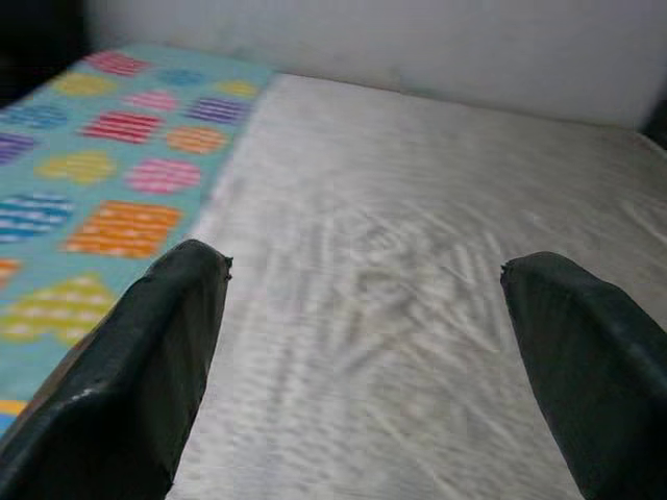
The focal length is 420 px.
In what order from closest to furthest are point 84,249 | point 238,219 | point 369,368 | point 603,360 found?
point 603,360
point 369,368
point 84,249
point 238,219

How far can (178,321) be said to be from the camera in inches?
2.74

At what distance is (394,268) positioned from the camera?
2.116ft

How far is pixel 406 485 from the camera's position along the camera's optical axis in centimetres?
39.7

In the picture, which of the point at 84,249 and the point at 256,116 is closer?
the point at 84,249

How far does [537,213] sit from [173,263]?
2.905 feet

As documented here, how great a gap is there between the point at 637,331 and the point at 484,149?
107.8cm

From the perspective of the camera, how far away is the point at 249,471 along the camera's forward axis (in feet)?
1.277

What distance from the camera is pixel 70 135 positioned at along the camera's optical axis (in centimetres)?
81.6

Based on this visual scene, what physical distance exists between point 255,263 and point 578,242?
1.947ft

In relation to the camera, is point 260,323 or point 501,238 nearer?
point 260,323

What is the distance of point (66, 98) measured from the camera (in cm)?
92.7

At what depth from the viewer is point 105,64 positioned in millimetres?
1097

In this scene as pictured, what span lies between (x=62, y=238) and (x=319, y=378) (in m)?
0.420

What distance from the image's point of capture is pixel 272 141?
0.922 m

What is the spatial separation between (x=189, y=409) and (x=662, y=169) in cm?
140.4

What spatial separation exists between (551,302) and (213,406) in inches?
16.40

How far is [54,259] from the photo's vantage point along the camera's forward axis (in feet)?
1.845

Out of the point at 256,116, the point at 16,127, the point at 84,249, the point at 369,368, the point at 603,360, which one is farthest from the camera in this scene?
the point at 256,116

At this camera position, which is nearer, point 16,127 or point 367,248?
point 367,248

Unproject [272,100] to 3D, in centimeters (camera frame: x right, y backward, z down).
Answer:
(-15.7, -110.4, -38.3)

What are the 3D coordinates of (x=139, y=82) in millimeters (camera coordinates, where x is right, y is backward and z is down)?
(-478, -1043, -406)

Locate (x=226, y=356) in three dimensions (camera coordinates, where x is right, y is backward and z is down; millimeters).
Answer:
(-120, -481, 125)
